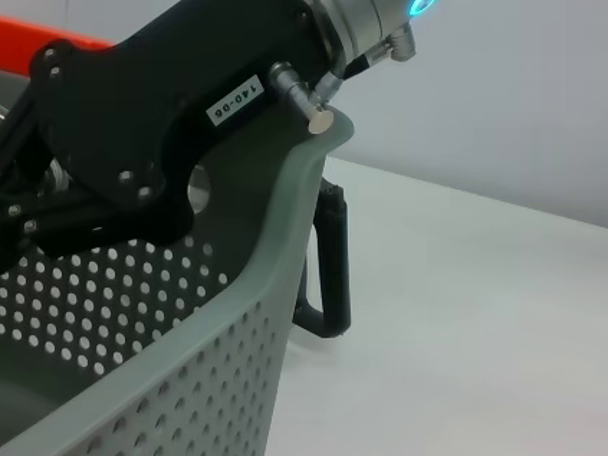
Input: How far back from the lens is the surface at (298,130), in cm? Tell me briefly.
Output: The range from the camera to the surface at (298,130) is 33.6 centimetres.
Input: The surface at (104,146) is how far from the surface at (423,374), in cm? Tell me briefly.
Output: The straight-line distance between the surface at (423,374) and the surface at (104,146) is 31.3 centimetres.
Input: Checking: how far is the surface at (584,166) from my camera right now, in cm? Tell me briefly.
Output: From where the picture was taken, the surface at (584,166) is about 86.4 centimetres away.
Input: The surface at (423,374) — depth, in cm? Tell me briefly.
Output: The z-distance from the camera to the surface at (423,374) is 53.8 centimetres.
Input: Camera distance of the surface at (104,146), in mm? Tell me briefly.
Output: In this image, the depth of the surface at (104,146) is roughly 279 millimetres.
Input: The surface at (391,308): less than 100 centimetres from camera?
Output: Yes.
